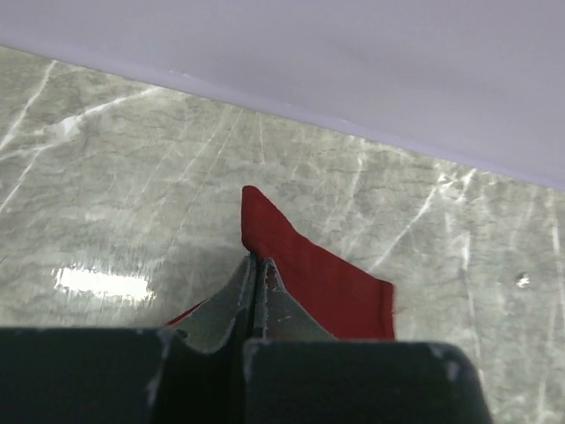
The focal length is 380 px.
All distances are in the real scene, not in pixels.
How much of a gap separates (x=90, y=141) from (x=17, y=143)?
0.042 metres

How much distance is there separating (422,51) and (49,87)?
0.763 feet

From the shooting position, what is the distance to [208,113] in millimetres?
268

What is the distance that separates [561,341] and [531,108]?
209 millimetres

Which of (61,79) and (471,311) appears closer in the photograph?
(61,79)

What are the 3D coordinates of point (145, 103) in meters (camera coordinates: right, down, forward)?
(-0.094, -0.074, 0.257)

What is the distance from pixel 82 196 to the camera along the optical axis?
0.771 feet

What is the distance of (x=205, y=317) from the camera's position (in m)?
0.085

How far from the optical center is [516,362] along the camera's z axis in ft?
1.002

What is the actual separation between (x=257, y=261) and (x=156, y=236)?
128 mm

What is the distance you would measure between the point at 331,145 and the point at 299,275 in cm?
10.4

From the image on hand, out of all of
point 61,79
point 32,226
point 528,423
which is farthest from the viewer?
point 528,423

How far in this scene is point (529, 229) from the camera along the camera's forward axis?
13.14 inches

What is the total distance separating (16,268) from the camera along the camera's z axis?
21.8 centimetres

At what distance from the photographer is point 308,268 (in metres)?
0.260

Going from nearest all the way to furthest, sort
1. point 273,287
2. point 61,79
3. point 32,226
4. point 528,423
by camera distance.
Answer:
point 273,287 → point 32,226 → point 61,79 → point 528,423

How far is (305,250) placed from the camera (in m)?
0.260

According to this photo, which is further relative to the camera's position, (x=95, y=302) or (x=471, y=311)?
(x=471, y=311)

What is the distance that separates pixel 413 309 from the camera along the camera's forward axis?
287mm

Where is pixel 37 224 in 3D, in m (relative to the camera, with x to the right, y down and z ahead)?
(-0.150, 0.008, 0.225)

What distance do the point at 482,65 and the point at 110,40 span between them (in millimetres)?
228

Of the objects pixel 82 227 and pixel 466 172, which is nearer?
pixel 82 227

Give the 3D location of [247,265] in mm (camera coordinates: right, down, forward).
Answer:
(-12, 19, 131)
